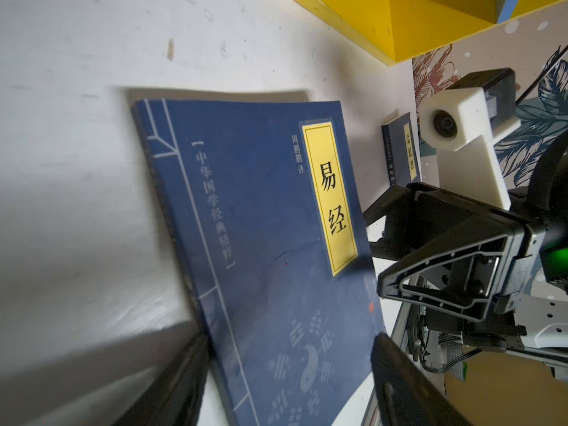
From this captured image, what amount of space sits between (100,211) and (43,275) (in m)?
0.020

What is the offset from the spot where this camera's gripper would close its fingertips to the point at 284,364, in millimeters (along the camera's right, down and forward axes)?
(-1, 22, 27)

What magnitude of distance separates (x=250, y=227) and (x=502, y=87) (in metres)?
0.168

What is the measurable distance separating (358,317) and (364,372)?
3.8 cm

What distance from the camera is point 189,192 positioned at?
89 millimetres

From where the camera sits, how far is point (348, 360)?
0.160 meters

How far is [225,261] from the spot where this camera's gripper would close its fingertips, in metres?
0.040

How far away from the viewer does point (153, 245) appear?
0.282 feet

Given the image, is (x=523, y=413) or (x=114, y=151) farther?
(x=523, y=413)

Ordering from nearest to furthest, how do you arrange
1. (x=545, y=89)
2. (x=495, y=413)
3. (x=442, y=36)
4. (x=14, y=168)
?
(x=14, y=168), (x=442, y=36), (x=545, y=89), (x=495, y=413)

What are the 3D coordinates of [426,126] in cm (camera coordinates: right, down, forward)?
(10.5, -5.9, 17.2)

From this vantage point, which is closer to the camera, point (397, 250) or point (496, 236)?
point (496, 236)

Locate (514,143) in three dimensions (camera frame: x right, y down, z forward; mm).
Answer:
(550, -155, 555)

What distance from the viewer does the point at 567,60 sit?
0.478m

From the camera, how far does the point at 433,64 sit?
61.6 centimetres

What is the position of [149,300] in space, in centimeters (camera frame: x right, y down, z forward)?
(-4.6, 2.8, 8.4)

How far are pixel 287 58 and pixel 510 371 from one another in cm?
103.1

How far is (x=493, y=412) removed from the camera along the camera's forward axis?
757 mm

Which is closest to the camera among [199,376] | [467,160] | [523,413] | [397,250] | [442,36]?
[199,376]

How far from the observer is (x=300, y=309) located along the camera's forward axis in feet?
0.432

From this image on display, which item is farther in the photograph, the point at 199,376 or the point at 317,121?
the point at 317,121

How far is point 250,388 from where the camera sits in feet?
0.354

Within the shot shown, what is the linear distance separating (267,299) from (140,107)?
88 millimetres

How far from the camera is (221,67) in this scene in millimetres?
110

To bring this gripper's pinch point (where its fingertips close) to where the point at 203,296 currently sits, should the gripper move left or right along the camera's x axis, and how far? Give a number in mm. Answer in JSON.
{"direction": "left", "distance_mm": 32}

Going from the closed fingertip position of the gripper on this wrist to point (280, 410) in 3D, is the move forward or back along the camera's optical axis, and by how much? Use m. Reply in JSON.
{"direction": "forward", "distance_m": 0.025}

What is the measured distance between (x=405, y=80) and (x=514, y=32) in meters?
0.276
